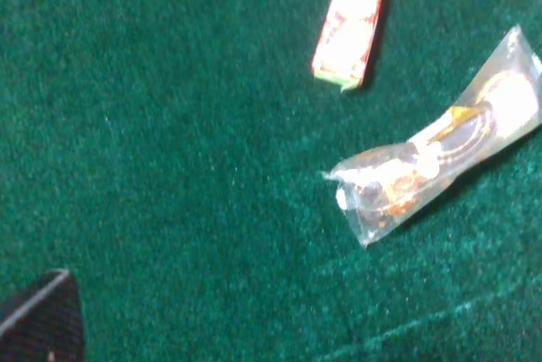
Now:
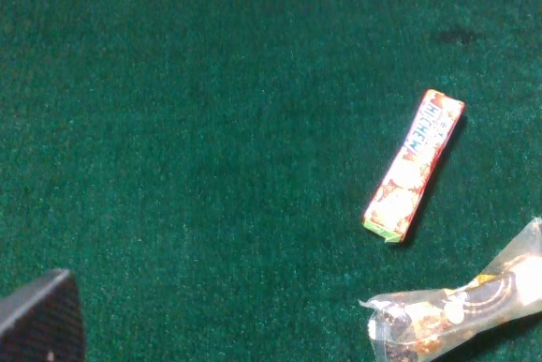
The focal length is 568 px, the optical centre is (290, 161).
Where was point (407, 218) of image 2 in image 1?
[363, 59]
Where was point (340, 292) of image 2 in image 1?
[300, 158]
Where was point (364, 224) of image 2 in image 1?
[314, 74]
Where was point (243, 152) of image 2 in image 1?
[152, 9]
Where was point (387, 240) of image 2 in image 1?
[343, 88]
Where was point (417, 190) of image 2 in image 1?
[370, 19]
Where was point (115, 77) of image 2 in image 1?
out of view
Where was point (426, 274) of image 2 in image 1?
[393, 116]
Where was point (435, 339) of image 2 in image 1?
[411, 198]
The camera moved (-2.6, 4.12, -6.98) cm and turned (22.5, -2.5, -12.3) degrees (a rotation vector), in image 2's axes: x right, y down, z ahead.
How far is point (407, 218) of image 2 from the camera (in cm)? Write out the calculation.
Match in image 1: (363, 59)
Lens distortion: small
With the camera's turn undone = (363, 59) rotated by (-22.5, 2.5, 12.3) degrees = (386, 305)
Parallax in y = 305 - 218 = 87 px
Pixels from centre = 305 - 161 = 144 px
Depth = (focal length · move down - pixels from centre · move ahead) / parallax = (568 · 4.12 - 144 · (-6.98)) / 87 = (2340.16 - (-1005.12)) / 87 = 3345.28 / 87 = 38.5 cm
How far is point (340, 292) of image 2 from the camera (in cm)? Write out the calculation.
Match in image 1: (300, 158)
Lens distortion: small
With the camera's turn undone = (300, 158) rotated by (-22.5, 2.5, 12.3) degrees = (302, 396)
Parallax in y = 396 - 292 = 104 px
Pixels from centre = 396 - 161 = 235 px
Depth = (focal length · move down - pixels from centre · move ahead) / parallax = (568 · 4.12 - 235 · (-6.98)) / 104 = (2340.16 - (-1640.3)) / 104 = 3980.46 / 104 = 38.3 cm
